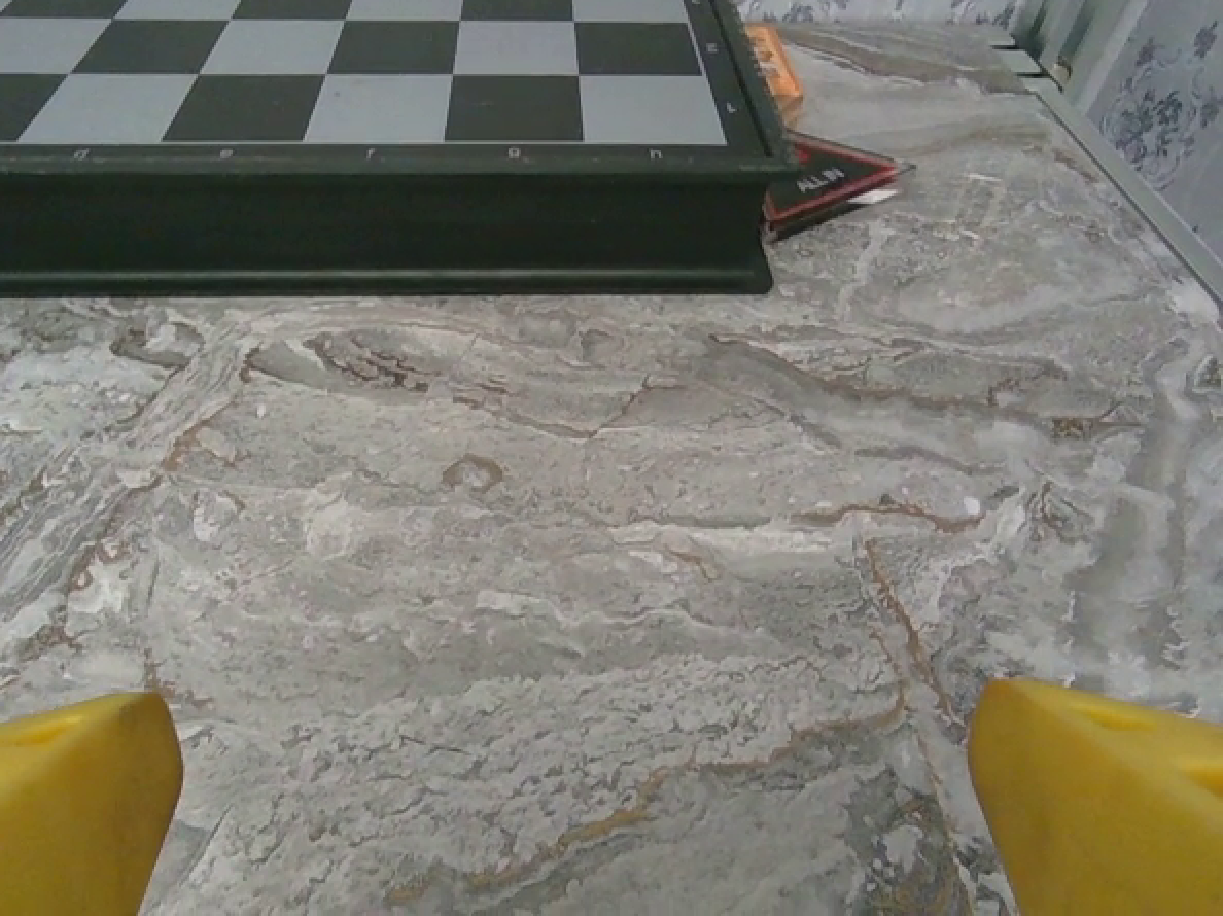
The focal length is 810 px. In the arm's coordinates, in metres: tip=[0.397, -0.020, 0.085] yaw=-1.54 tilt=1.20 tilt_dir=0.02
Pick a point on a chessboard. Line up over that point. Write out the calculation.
Chessboard: pixel (145, 112)
Going straight down, the gripper lands at: (567, 881)
Error right in the picture ≈ -0.123 m
Error up in the picture ≈ 0.192 m
Picture right, in the arm's axes = (cos(yaw), sin(yaw)) = (cos(-1.54), sin(-1.54)) = (0.031, -1.000)
Picture up, in the arm's axes = (-sin(yaw), cos(yaw)) = (1.000, 0.031)
Move = error right × picture right + error up × picture up = -0.123 × (0.031, -1.000) + 0.192 × (1.000, 0.031) = (0.188, 0.129) m
New position = tip + move = (0.397, -0.020) + (0.188, 0.129) = (0.585, 0.109) m
Distance to move = √(0.188² + 0.129²) = 0.228 m
Lined up to begin with (within 0.02 m)? 0.228 ≥ 0.02, so no
